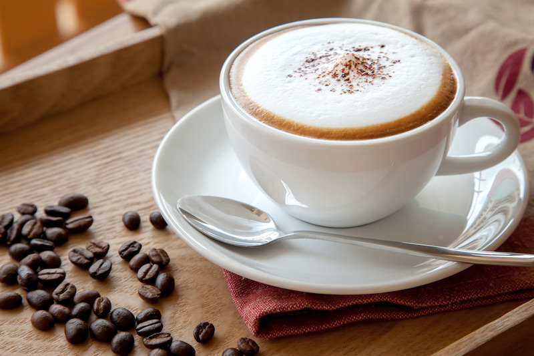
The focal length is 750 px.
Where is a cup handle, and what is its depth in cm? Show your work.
Location: (495, 151)
Edges: (460, 173), (504, 105)
Apparent span = √((504 − 460)² + (173 − 105)²) = 81 px
Physical span ≈ 3.5 cm
Depth = focal length × physical span ÷ apparent span = 750 × 3.5 ÷ 81 = 32.4 cm
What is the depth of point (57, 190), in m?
0.364
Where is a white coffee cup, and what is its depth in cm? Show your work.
Location: (358, 162)
Edges: (241, 159), (516, 143)
Apparent span = √((516 − 241)² + (159 − 143)²) = 275 px
Physical span ≈ 10.9 cm
Depth = focal length × physical span ÷ apparent span = 750 × 10.9 ÷ 275 = 29.7 cm
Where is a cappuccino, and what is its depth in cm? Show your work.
Location: (342, 80)
Edges: (229, 78), (456, 84)
Apparent span = √((456 − 229)² + (84 − 78)²) = 227 px
Physical span ≈ 9.2 cm
Depth = focal length × physical span ÷ apparent span = 750 × 9.2 ÷ 227 = 30.4 cm
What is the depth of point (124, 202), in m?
0.356
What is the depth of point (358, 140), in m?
0.283
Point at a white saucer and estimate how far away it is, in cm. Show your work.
Location: (330, 262)
Edges: (154, 195), (514, 227)
Apparent span = √((514 − 154)² + (227 − 195)²) = 361 px
Physical span ≈ 15.3 cm
Depth = focal length × physical span ÷ apparent span = 750 × 15.3 ÷ 361 = 31.8 cm
